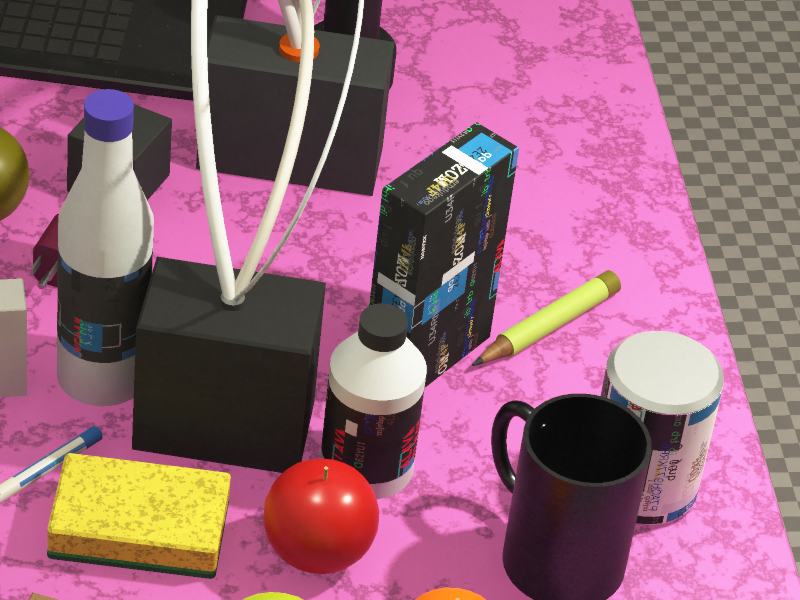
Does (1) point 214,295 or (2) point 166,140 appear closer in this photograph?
(1) point 214,295

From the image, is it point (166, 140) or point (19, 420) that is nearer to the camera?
point (19, 420)

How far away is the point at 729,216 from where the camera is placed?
335.4 centimetres

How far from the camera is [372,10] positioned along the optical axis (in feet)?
6.777

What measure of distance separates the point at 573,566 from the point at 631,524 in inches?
1.73

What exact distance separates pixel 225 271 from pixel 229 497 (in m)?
0.150

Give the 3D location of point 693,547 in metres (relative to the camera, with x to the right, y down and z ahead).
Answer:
(0.188, 0.158, 1.812)

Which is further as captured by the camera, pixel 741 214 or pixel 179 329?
pixel 741 214

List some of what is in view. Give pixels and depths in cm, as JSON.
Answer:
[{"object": "mug", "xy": [563, 514], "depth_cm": 170.9}, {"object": "can", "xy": [669, 412], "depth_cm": 174.8}]

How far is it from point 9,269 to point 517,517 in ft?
1.392

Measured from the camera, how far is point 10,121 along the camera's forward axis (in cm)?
205.8

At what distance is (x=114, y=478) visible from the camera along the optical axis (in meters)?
1.774

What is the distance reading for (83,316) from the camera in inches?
71.03

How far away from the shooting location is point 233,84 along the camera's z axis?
1979 millimetres

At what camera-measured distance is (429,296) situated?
5.999 feet

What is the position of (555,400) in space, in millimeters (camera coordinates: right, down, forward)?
(96, 62, 1739)

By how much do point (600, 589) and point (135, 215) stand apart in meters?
0.371

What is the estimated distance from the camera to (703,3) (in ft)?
12.001
